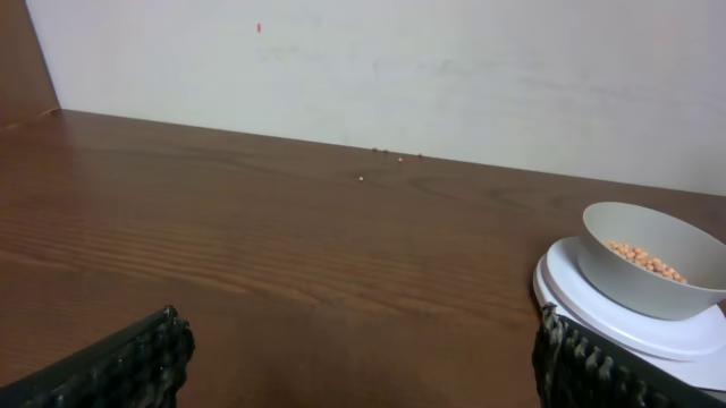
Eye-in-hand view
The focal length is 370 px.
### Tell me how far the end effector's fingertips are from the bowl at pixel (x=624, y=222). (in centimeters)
36.5

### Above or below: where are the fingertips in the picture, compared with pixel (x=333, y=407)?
above

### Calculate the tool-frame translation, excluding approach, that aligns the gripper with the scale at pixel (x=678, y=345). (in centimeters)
23.7 to the right; 14.5 down

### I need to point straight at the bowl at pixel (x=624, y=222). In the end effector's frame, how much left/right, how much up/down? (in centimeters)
25.3 to the right; 10.1 down

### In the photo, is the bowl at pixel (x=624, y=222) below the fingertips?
no

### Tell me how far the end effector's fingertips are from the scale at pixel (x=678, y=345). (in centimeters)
30.7

